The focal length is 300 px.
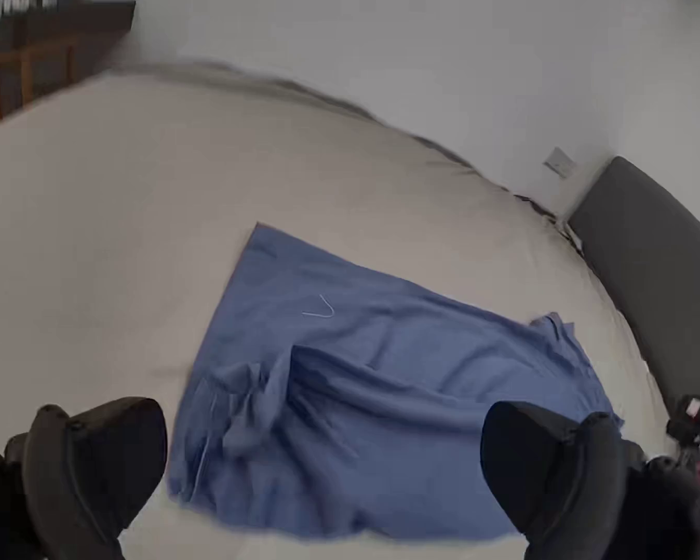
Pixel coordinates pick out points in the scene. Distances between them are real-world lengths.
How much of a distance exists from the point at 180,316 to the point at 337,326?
0.551 feet

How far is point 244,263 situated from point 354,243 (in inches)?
7.03

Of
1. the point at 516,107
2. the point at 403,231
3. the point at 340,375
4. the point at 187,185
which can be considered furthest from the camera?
the point at 516,107

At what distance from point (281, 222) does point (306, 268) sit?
0.092 meters

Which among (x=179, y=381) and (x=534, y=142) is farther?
(x=534, y=142)

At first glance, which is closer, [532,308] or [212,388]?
[212,388]

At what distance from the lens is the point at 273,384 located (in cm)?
25.4

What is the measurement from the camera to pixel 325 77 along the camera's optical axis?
942mm

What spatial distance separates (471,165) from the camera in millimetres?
1164

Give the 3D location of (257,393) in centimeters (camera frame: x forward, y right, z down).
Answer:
(24.1, -8.0, 10.2)

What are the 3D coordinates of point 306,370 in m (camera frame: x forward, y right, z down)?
(0.277, -0.041, 0.089)

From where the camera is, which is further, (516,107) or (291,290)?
(516,107)

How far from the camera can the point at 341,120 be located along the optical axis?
0.896m

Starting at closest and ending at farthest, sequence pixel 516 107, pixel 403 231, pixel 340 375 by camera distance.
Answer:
pixel 340 375 → pixel 403 231 → pixel 516 107

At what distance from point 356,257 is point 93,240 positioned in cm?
35.0

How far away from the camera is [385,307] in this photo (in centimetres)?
38.0

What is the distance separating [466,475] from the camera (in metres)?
0.259

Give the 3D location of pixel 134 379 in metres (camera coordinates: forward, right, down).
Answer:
(0.197, -0.179, 0.088)

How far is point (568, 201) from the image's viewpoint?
121.8 cm

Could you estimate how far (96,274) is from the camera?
0.764 feet

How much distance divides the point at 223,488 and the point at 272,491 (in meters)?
0.039

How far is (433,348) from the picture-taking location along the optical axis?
367 millimetres

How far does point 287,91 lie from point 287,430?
1094 mm
